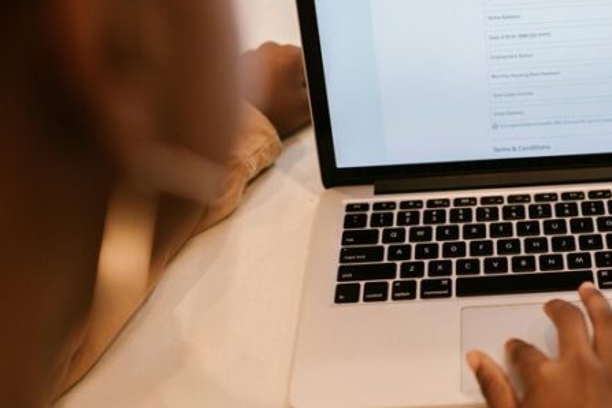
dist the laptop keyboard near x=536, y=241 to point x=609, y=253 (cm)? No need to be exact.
5 centimeters.
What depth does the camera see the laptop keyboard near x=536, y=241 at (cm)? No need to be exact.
106 centimeters.
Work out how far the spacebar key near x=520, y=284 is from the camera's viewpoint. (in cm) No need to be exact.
103 centimeters.
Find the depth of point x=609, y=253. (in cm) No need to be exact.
105 centimeters.
